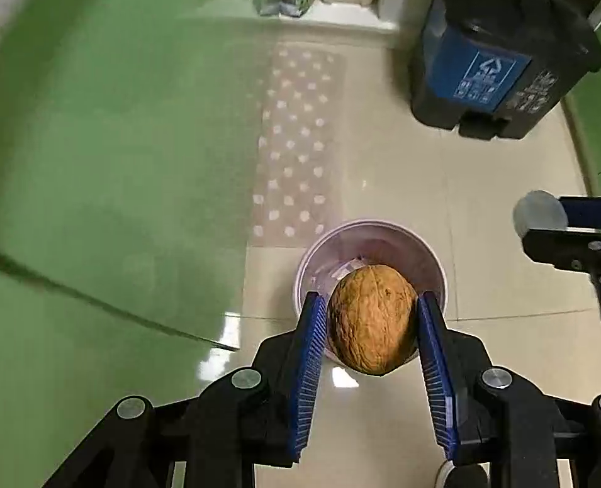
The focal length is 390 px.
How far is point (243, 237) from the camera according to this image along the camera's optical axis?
0.763m

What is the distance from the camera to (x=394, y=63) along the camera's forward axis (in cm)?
100.6

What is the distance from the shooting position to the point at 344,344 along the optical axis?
0.118 metres

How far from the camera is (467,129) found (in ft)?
3.018

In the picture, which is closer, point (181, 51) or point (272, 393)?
point (272, 393)

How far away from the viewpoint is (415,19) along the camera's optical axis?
2.940 ft

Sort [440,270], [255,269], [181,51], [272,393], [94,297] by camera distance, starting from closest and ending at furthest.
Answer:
[272,393] < [94,297] < [181,51] < [440,270] < [255,269]

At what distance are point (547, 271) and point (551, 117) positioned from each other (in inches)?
20.28

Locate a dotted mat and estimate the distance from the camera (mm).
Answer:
(297, 138), 919 mm

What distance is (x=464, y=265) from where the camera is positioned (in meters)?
0.825

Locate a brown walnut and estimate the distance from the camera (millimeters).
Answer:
(372, 326), 113 millimeters

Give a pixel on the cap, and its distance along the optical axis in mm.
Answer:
(537, 213), 179 mm

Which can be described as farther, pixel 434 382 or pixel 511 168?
pixel 511 168

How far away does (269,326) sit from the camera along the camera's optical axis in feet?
2.561

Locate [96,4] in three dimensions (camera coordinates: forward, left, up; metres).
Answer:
(0.128, 0.095, 0.099)

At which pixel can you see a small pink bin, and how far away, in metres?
[329,241], 0.555 metres

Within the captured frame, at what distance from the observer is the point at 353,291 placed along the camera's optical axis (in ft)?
0.397

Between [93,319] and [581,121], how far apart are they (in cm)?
125.3

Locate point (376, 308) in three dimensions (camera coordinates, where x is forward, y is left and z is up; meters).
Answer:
(0.115, -0.022, -0.020)

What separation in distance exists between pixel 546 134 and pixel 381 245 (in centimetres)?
75.9

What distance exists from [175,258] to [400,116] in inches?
31.71
